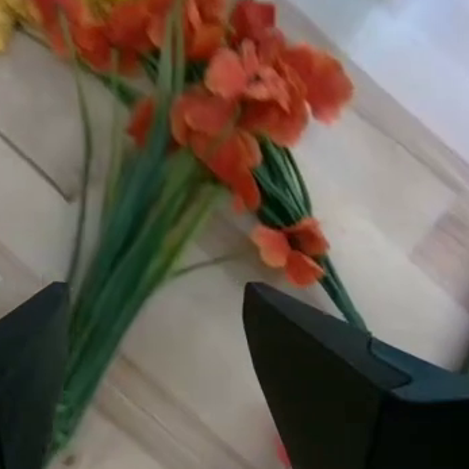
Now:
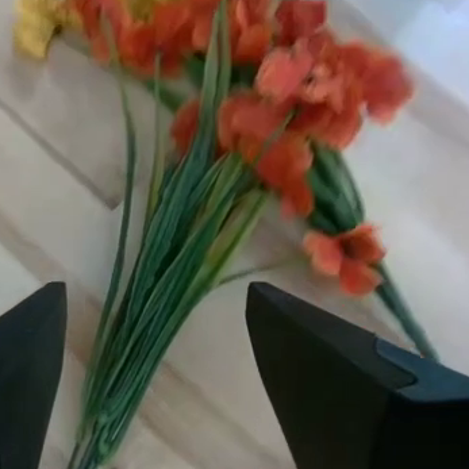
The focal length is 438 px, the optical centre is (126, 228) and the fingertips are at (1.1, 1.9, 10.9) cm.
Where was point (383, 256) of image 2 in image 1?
[328, 249]
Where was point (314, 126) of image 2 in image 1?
[262, 123]
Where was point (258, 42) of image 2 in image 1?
[211, 42]
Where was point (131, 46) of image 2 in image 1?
[88, 42]
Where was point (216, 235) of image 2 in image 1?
[170, 229]
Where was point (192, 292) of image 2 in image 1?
[146, 284]
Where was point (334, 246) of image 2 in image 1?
[281, 239]
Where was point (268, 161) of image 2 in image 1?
[218, 157]
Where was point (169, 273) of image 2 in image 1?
[124, 266]
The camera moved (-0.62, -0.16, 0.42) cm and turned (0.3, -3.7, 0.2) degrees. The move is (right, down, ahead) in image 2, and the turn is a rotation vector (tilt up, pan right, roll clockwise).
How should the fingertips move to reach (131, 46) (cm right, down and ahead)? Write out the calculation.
In image 1: (88, 42)
Lens distortion: small, but the point shifts too little to triangulate reliably
Estimated depth ≈ 17.6 cm
Right of the camera = (x - centre x) · depth / focal length = (131 - 126) · 17.6 / 438 = 0.2 cm
Down from the camera = (y - centre y) · depth / focal length = (46 - 228) · 17.6 / 438 = -7.3 cm
Offset = (right, down, depth) - fingertips = (0.2, -7.3, 17.6) - (1.1, 1.9, 10.9) = (-0.9, -9.2, 6.7) cm
If I closed now, would that point be between the fingertips? no
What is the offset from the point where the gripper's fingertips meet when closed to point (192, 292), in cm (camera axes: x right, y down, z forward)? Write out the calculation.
In image 1: (146, 284)
Lens distortion: small
Without the rotation = (146, 284) rotated by (-0.3, 3.7, -0.2) degrees = (175, 287)
Disparity in x = 175 - 192 = -17 px
Pixels from centre = 175 - 126 = 49 px
Depth = (focal length · move right - pixels from centre · move ahead) / disparity = (438 · (-0.62) - 49 · 0.42) / (-17) = (-271.56 - 20.58) / (-17) = -292.14 / (-17) = 17.2 cm
Right of the camera = (x - centre x) · depth / focal length = (192 - 126) · 17.2 / 438 = 2.6 cm
Down from the camera = (y - centre y) · depth / focal length = (292 - 228) · 17.2 / 438 = 2.5 cm
Offset = (right, down, depth) - fingertips = (2.6, 2.5, 17.2) - (1.1, 1.9, 10.9) = (1.5, 0.6, 6.3) cm
If I closed now, would that point be between the fingertips? no
